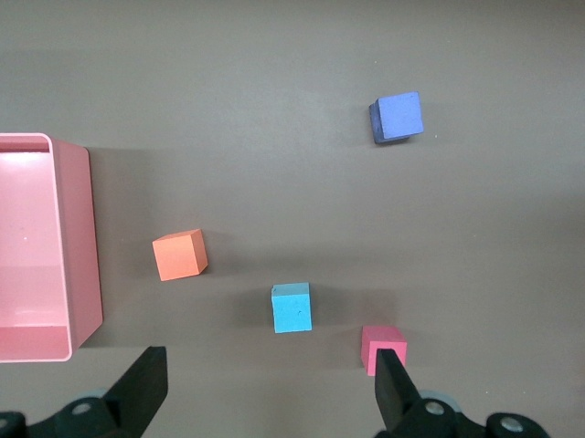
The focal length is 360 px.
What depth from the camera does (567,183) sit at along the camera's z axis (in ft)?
1.91

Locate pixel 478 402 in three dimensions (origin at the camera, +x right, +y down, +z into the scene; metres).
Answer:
(0.329, 0.324, 0.631)

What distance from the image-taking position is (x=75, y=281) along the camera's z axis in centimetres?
51.6

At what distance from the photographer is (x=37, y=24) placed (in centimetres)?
54.2

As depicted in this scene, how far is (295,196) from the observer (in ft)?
1.90

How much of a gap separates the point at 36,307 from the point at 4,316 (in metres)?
0.06

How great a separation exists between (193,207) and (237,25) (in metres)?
0.29

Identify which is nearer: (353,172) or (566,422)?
(353,172)

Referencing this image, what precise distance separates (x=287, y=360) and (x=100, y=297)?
33.6 centimetres

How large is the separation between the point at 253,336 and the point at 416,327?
0.925 ft

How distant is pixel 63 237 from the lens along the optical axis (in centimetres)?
48.5

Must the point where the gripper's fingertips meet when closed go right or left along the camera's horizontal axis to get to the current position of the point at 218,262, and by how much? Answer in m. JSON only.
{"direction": "left", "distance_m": 0.119}

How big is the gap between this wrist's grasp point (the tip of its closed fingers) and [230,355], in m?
0.49

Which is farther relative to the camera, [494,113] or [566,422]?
[566,422]

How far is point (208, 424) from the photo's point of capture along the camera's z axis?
63.1 cm

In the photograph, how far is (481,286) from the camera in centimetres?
60.3

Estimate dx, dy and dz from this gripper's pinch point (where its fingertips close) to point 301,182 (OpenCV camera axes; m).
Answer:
(0.020, -0.129, 0.413)

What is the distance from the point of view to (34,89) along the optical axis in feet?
1.82

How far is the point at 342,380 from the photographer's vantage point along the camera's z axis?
62.3 cm

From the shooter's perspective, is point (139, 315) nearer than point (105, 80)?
No

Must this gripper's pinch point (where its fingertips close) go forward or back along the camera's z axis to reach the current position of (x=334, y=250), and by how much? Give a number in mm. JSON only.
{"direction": "forward", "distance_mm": 428}

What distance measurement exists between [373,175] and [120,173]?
0.41m

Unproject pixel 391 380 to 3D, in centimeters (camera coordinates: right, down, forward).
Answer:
(3.4, 5.6, 12.4)

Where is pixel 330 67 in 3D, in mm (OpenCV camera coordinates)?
(55, -244, 555)

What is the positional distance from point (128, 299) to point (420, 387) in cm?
53.4
